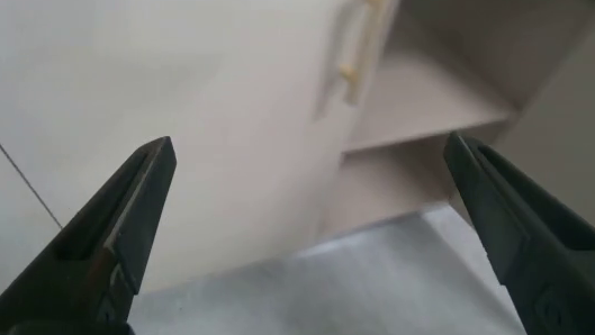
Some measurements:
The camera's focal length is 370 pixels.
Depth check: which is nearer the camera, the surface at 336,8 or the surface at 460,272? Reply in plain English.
That would be the surface at 336,8.
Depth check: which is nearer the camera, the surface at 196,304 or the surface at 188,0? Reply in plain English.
That would be the surface at 188,0.
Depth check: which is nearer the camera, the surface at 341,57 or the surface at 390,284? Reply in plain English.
That would be the surface at 341,57.
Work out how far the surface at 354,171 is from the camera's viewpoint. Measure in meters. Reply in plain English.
I'd say 0.842m.
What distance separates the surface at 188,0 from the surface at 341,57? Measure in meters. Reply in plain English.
0.169m
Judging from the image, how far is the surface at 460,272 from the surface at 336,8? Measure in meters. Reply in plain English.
Roughly 0.820m.
